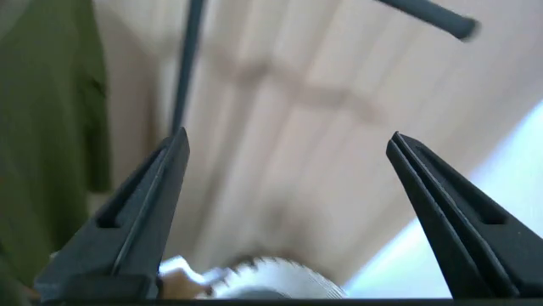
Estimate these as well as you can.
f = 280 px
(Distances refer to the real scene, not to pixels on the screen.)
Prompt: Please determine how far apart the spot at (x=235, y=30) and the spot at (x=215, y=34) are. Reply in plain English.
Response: Close to 4.2cm.

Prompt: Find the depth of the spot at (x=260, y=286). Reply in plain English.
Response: Maybe 78.8cm.

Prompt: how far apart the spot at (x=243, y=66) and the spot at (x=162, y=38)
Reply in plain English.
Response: They're about 17.8cm apart.

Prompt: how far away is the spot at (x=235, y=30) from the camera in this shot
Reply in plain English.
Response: It's 56.9cm away.

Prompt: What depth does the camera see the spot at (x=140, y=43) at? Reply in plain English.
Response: About 56.4cm from the camera.

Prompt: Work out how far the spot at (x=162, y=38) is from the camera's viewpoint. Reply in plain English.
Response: Around 56.2cm.

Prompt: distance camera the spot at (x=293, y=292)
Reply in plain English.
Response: That's 84.4cm.

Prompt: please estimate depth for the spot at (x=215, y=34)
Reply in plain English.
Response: 57.0cm.

